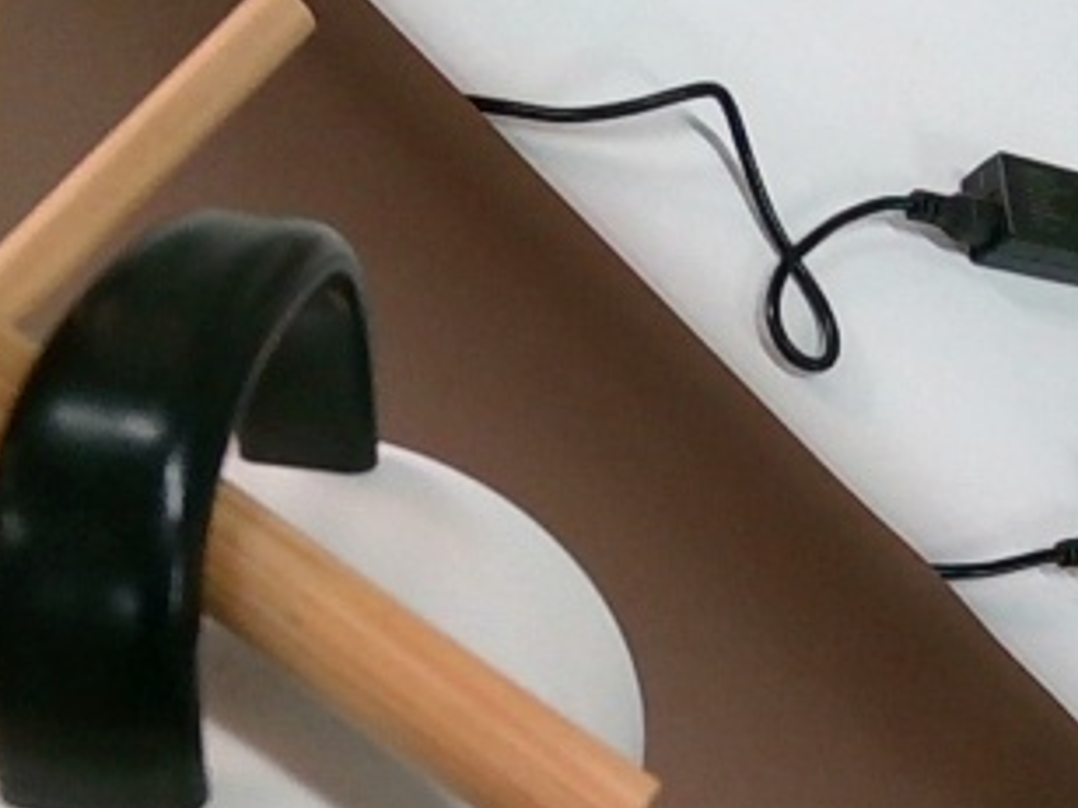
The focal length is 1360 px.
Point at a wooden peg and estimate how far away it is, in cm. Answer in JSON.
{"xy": [260, 592], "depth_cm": 10.1}
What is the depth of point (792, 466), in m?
0.533
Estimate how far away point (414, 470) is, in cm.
16.4
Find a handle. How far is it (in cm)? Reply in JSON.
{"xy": [148, 505], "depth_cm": 9.4}
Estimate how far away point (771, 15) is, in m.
0.618
